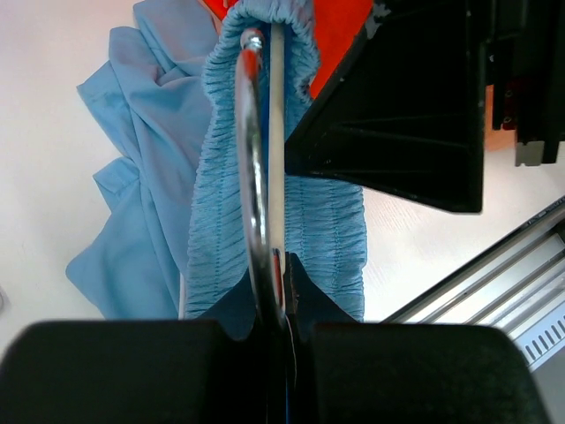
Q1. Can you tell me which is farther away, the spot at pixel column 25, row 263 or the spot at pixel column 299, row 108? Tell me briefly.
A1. The spot at pixel column 25, row 263.

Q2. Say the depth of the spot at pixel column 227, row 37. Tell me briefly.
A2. Around 5 in.

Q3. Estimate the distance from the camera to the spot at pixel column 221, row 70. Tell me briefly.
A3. About 6 in.

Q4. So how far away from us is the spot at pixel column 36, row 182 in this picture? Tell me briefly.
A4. 14 in from the camera.

